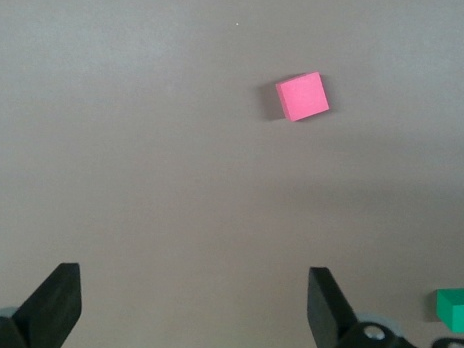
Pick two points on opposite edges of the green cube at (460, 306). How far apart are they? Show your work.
Physical size ≈ 6.9 cm
Edge pixels: (460, 289), (460, 332)
Apparent size = 332 - 289 = 43 px
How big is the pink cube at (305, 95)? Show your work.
Physical size ≈ 6.3 cm
Edge pixels: (282, 103), (323, 90)
Apparent size = sqrt((323 - 282)^2 + (103 - 90)^2) = 43 px
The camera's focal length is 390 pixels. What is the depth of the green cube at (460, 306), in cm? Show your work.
Depth = focal length * physical size / apparent size = 390 * 6.9 / 43 = 62.6 cm
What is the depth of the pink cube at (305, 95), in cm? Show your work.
Depth = focal length * physical size / apparent size = 390 * 6.3 / 43 = 57.1 cm
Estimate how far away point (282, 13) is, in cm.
61.4
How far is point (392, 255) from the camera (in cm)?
67.0
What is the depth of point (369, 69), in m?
0.623
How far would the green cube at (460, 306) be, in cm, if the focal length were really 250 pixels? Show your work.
Depth = focal length * physical size / apparent size = 250 * 6.9 / 43 = 40.1 cm
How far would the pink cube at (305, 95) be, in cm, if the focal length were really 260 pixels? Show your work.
Depth = focal length * physical size / apparent size = 260 * 6.3 / 43 = 38.1 cm
